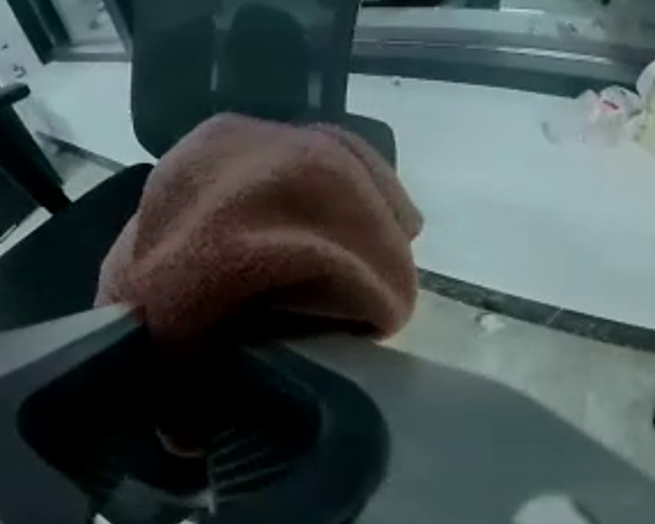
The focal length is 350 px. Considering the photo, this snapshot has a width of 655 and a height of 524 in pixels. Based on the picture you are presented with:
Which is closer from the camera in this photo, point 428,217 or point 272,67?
point 272,67

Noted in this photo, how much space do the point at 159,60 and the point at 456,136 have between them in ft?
1.897

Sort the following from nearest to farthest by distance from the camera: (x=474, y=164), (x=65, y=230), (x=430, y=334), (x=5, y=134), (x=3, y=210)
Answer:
(x=5, y=134) < (x=65, y=230) < (x=474, y=164) < (x=430, y=334) < (x=3, y=210)

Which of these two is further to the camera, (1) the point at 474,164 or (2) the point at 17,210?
(2) the point at 17,210

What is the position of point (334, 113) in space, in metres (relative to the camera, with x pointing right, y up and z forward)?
(0.018, 0.192, 0.446)

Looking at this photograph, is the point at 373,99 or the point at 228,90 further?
the point at 373,99

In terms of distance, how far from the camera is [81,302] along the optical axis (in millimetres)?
433

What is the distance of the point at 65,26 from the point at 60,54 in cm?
18.5

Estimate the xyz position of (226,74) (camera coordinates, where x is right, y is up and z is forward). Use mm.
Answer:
(-147, 292, 479)

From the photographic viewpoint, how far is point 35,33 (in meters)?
1.090

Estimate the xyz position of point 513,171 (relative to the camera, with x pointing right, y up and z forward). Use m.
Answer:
(0.330, 0.134, 0.613)

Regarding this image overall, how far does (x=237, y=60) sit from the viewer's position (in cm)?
46.3

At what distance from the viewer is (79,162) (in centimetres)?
133.7

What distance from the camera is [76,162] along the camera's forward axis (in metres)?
1.335

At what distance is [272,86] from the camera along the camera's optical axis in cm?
46.3

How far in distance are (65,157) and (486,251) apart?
1.780 metres

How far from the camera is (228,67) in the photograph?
0.473 meters

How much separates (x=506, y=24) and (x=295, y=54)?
608mm

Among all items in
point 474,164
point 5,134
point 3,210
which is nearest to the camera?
point 5,134

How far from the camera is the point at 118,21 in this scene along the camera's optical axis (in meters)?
0.812

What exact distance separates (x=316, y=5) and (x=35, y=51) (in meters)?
1.840

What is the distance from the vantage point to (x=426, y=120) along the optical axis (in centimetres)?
66.9

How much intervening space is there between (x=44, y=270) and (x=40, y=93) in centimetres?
125.5
